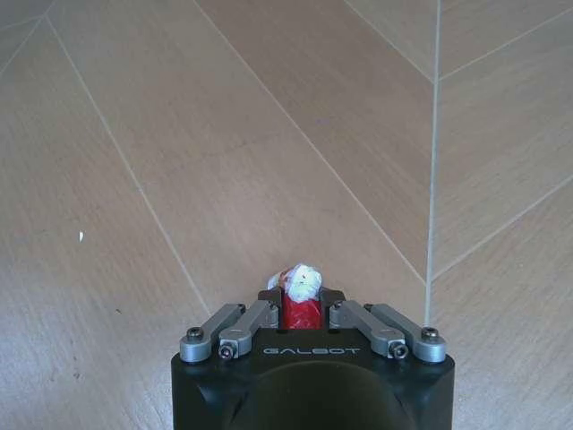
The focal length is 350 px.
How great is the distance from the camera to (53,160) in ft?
0.956

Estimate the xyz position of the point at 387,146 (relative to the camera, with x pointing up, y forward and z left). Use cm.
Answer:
(6.1, 30.2, -9.1)

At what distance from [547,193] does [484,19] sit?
0.211 metres

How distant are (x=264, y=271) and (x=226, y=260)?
0.029 meters

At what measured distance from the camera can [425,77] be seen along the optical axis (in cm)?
33.6

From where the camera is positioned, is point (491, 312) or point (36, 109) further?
point (36, 109)

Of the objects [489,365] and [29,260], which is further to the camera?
[29,260]

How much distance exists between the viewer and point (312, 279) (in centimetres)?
19.9

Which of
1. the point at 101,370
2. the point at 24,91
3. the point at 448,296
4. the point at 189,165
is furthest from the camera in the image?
the point at 24,91

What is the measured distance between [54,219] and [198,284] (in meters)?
0.126

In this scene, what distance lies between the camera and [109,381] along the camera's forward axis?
224mm

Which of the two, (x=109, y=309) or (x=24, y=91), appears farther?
(x=24, y=91)

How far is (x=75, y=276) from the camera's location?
0.251m

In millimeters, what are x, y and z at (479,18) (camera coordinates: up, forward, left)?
(213, 372, -211)

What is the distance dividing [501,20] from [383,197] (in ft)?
0.861

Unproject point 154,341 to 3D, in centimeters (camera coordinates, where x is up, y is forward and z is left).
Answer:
(-8.3, 23.4, 8.6)

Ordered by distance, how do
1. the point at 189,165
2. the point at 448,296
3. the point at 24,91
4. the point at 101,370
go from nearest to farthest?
the point at 101,370, the point at 448,296, the point at 189,165, the point at 24,91

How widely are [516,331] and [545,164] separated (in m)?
0.151

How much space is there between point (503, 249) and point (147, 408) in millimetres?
274

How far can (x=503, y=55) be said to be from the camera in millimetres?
350

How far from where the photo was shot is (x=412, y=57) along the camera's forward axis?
34.6 cm

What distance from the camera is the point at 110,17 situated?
0.365m

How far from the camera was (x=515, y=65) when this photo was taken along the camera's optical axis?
34.4 centimetres
